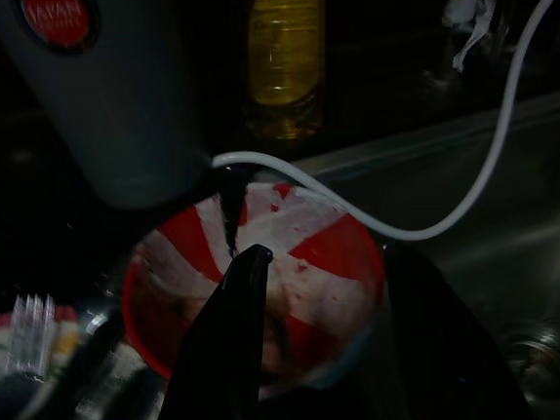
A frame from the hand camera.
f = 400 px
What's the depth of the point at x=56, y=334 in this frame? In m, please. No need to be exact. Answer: Somewhere near 0.24 metres.
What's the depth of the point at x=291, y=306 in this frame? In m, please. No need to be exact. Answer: Somewhere near 0.25 metres.
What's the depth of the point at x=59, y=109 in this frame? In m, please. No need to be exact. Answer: Somewhere near 0.27 metres.
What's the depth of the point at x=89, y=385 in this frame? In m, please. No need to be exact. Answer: Somewhere near 0.22 metres.
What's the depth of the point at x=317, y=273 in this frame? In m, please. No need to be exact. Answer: Somewhere near 0.24 metres.
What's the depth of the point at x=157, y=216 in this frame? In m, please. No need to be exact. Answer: Somewhere near 0.33 metres.
